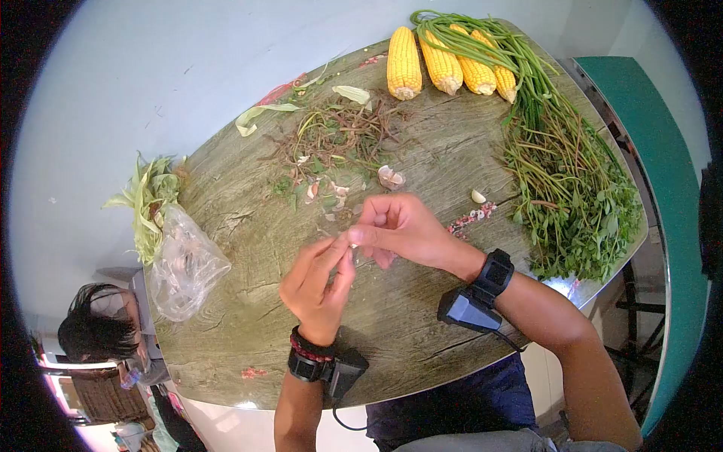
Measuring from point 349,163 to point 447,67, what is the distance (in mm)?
212

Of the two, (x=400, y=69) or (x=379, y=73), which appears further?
(x=379, y=73)

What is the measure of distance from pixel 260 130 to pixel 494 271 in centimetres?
45.4

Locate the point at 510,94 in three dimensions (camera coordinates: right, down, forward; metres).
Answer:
(0.226, -0.195, 0.266)

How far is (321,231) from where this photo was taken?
0.33 m

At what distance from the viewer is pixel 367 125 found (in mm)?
322

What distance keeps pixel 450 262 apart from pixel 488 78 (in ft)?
0.89

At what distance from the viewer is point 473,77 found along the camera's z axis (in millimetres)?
268

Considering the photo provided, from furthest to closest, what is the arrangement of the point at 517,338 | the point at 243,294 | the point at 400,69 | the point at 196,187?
the point at 196,187 → the point at 243,294 → the point at 400,69 → the point at 517,338

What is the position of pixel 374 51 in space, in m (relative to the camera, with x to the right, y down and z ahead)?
(0.021, -0.338, 0.375)

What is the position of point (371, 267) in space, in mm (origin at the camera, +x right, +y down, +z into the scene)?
(11, 62, 300)

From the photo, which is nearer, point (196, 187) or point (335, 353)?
point (335, 353)

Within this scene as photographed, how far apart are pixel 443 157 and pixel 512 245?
0.506ft

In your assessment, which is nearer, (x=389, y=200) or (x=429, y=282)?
(x=389, y=200)

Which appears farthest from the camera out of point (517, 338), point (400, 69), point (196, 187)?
point (196, 187)

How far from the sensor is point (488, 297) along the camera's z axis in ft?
0.71

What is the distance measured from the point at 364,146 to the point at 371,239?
0.16 metres

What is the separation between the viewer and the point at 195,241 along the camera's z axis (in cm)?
33.9

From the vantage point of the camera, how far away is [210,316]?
1.142ft

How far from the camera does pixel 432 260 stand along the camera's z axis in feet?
0.75

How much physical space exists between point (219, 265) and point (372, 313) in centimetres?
26.1

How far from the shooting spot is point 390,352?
0.27m

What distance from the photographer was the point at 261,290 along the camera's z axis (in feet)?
1.09
